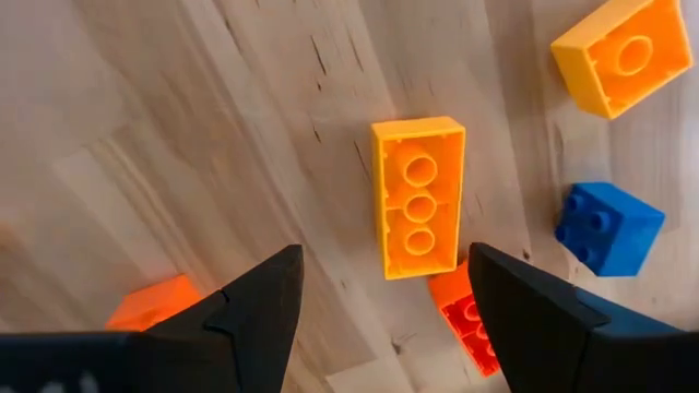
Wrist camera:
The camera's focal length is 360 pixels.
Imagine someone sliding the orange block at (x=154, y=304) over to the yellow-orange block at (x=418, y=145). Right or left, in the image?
Right.
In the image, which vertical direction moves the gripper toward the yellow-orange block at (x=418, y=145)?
Up.
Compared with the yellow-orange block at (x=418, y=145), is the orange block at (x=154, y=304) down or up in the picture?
Down.
